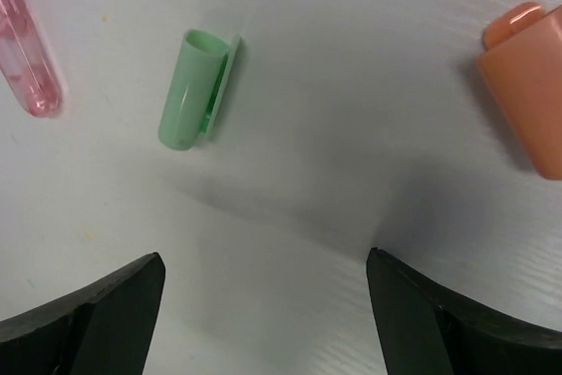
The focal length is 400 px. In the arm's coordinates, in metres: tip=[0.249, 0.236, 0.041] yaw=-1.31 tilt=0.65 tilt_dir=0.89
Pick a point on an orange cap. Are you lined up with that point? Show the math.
Orange cap: at (537, 66)
Going straight down, the gripper lands at: (288, 236)
Gap right in the picture ≈ 0.077 m
Gap up in the picture ≈ 0.068 m
Picture right, in the arm's axes = (cos(yaw), sin(yaw)) = (cos(-1.31), sin(-1.31)) = (0.258, -0.966)
Picture up, in the arm's axes = (-sin(yaw), cos(yaw)) = (0.966, 0.258)
Move = gap right × picture right + gap up × picture up = 0.077 × (0.258, -0.966) + 0.068 × (0.966, 0.258) = (0.086, -0.057) m
Goal = tip + move = (0.249, 0.236) + (0.086, -0.057) = (0.335, 0.179) m
Length of the move = √(0.086² + (-0.057)²) = 0.103 m
Lined up (within 0.02 m)? 0.103 ≥ 0.02, so no
